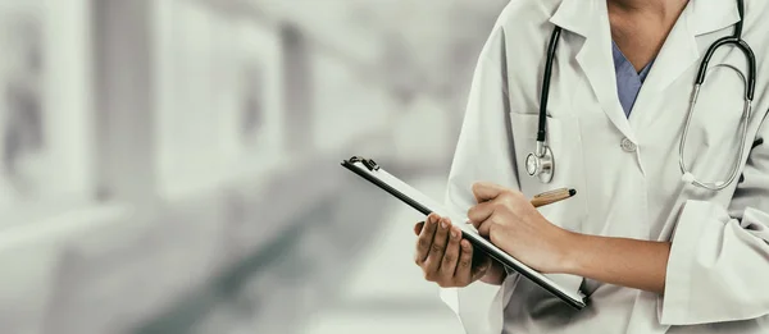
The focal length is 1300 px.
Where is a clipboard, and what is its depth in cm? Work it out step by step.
Position in the image: (455, 218)
Endpoints: (350, 159), (583, 307)
Size in pixels = √((583 - 350)² + (307 - 159)²) = 276 px
Physical size ≈ 29.0 cm
Depth = focal length · physical size / size in pixels = 1300 · 29.0 / 276 = 136.6 cm
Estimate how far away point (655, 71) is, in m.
1.44
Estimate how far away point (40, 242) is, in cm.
153.1
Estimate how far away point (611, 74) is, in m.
1.46
